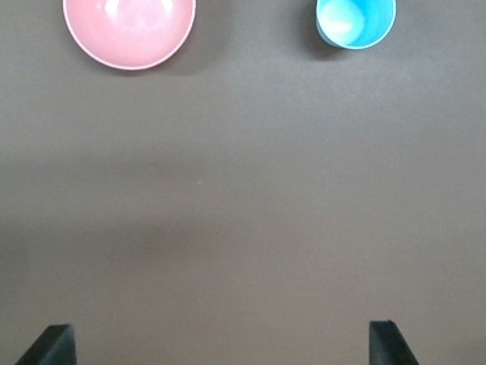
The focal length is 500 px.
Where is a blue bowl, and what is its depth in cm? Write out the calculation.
Location: (355, 1)
Endpoints: (316, 9), (395, 9)
Size in pixels = 395 - 316 = 79 px
True size ~ 8.2 cm
Distance = focal length * true size / size in pixels = 500 * 8.2 / 79 = 51.9 cm
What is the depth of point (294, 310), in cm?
59.2
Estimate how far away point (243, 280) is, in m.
0.587
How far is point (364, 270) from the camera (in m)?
0.587
